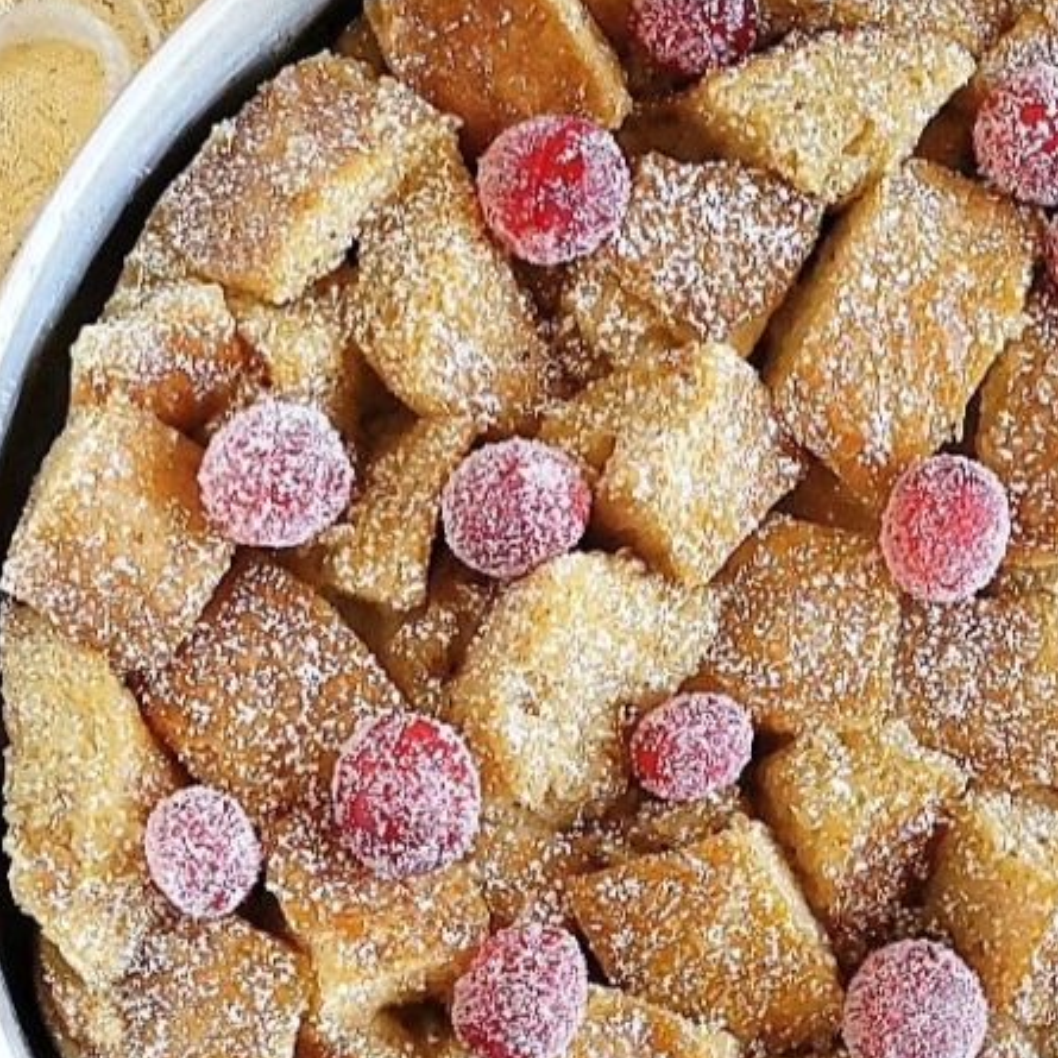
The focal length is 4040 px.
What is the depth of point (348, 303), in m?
0.507
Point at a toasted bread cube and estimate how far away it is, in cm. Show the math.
Position in the image: (79, 795)
Edge pixels: (46, 619), (103, 980)
Size in the image = √((103 - 46)² + (980 - 619)²) = 365 px
True size ≈ 4.5 cm
Depth = focal length · true size / size in the image = 4040 · 4.5 / 365 = 49.8 cm
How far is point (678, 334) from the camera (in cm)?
50.2
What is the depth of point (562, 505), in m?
0.489
